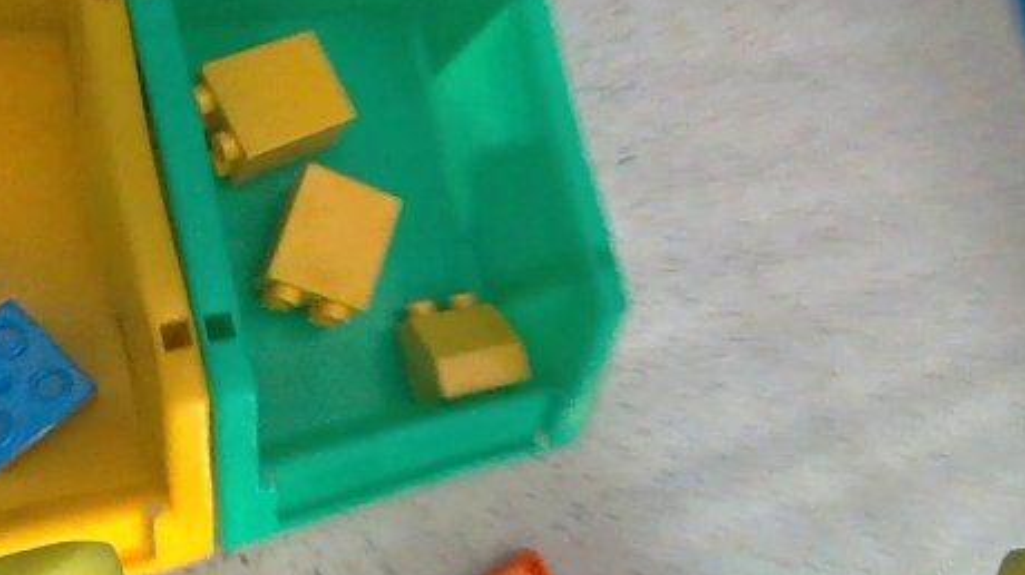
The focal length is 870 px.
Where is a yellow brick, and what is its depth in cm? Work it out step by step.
Location: (462, 351)
Endpoints: (406, 356), (515, 332)
Span in pixels = √((515 − 406)² + (356 − 332)²) = 112 px
Real span ≈ 3.7 cm
Depth = focal length × real span ÷ span in pixels = 870 × 3.7 ÷ 112 = 28.7 cm
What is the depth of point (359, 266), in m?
0.27
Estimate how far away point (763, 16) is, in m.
0.42
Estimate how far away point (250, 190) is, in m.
0.29
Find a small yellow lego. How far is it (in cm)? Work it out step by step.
Location: (272, 105)
Endpoints: (253, 47), (291, 161)
Span in pixels = √((291 − 253)² + (161 − 47)²) = 120 px
Real span ≈ 3.7 cm
Depth = focal length × real span ÷ span in pixels = 870 × 3.7 ÷ 120 = 26.8 cm
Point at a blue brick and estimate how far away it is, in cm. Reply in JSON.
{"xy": [1, 384], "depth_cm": 21.4}
